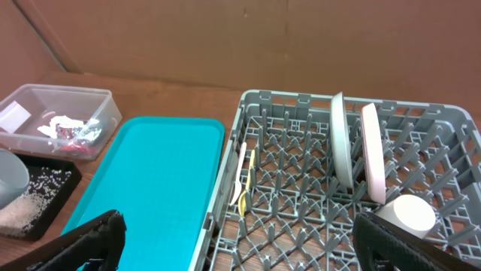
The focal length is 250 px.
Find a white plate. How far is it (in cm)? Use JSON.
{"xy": [340, 130], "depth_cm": 39.2}
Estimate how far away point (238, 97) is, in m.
0.747
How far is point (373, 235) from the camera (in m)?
0.082
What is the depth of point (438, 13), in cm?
47.9
